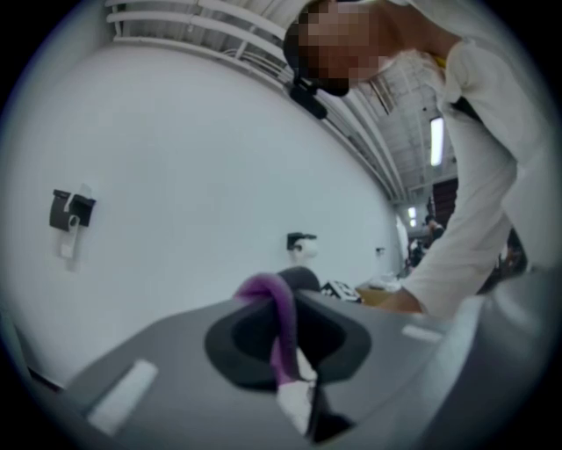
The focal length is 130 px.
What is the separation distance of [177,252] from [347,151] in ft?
7.132

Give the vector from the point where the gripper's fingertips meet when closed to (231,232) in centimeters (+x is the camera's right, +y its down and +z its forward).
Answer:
(-23.7, -2.1, 46.9)

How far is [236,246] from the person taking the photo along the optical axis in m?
0.583

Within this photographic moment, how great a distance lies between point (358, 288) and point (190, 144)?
66.84 inches

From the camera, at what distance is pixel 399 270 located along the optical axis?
3.199m

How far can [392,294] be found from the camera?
0.869 metres

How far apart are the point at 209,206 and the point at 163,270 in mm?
319

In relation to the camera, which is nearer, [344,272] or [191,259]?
[191,259]

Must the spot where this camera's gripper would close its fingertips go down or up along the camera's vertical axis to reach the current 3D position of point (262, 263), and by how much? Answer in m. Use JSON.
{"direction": "down", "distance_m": 0.138}

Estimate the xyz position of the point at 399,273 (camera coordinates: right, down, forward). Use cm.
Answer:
(352.8, 145.7, 306.8)

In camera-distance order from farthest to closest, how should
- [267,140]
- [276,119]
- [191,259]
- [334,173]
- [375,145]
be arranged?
1. [375,145]
2. [334,173]
3. [276,119]
4. [267,140]
5. [191,259]

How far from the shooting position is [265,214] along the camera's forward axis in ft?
2.306

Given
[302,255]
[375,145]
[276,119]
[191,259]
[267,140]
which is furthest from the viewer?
[375,145]

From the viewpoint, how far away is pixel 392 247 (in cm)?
263.7

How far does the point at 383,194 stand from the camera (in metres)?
2.730

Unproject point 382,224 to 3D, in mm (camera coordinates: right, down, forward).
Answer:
(1930, -16, 2178)

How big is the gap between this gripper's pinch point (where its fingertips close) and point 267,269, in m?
0.580

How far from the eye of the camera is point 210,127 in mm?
567

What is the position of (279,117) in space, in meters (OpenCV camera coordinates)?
(-0.017, -0.889, 0.909)

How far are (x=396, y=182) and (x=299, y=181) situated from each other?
114.12 inches

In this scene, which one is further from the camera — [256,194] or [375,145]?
[375,145]

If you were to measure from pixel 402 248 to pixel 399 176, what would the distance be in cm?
275.4

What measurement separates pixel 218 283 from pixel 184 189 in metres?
0.426

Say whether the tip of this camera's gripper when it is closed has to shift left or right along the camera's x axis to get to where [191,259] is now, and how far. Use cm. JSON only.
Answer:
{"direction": "left", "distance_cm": 36.7}

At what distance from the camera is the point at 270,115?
846 mm

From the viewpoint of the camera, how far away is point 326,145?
127.9cm
